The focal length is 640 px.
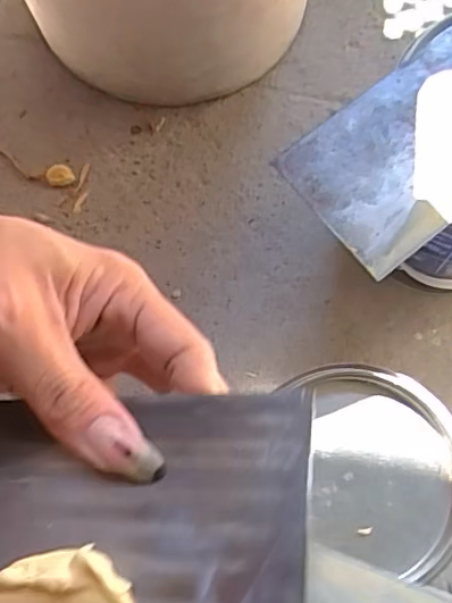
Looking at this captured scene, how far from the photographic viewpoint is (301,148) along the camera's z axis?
0.404 meters

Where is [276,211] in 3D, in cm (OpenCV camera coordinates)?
(4.5, -7.7, 56.3)

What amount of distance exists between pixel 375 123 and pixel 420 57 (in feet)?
0.193

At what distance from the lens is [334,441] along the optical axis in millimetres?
429

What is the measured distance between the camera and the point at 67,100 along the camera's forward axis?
59.6 cm

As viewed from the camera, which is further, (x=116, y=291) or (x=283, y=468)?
(x=116, y=291)

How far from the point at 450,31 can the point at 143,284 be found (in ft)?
1.042

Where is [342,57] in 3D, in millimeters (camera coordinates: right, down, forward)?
(111, -229, 617)

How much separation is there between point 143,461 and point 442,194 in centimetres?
27.6

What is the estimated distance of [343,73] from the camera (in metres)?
0.611

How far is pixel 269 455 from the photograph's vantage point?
0.196 metres

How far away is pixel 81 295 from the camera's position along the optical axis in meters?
0.224

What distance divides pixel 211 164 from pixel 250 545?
1.448 ft

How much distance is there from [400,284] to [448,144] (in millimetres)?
163

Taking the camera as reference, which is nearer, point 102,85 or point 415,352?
point 415,352

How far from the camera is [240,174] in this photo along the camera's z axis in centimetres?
57.5

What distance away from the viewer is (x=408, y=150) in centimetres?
40.2

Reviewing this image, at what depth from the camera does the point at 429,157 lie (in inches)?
15.72

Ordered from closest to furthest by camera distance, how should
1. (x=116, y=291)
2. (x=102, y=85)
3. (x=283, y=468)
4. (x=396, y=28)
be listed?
(x=283, y=468)
(x=116, y=291)
(x=102, y=85)
(x=396, y=28)

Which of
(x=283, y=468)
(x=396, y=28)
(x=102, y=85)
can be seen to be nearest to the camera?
(x=283, y=468)

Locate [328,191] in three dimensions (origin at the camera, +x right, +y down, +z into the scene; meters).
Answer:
(0.064, -0.067, 0.395)

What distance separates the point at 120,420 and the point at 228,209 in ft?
1.249

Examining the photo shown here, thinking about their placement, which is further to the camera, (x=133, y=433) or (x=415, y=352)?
(x=415, y=352)
